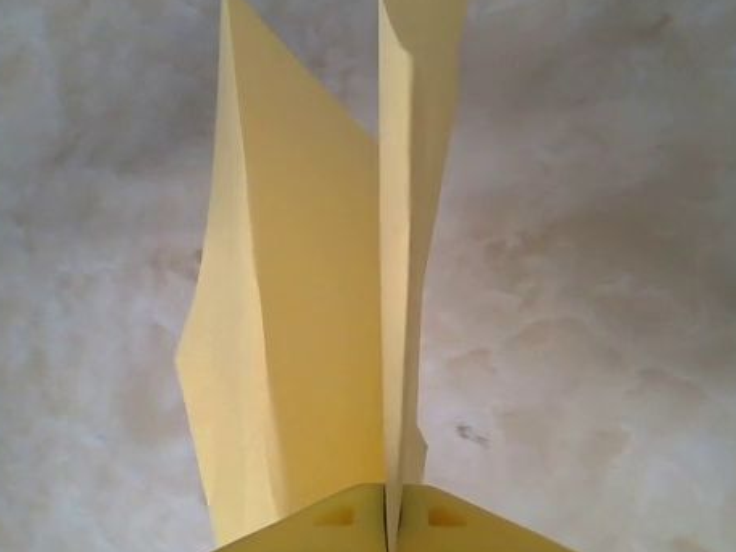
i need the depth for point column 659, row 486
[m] around 0.186 meters
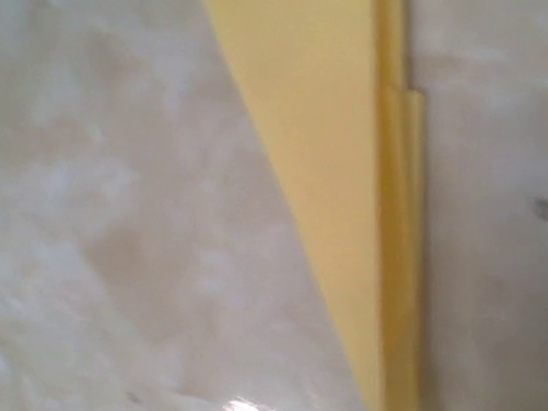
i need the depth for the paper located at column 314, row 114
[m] around 0.159 meters
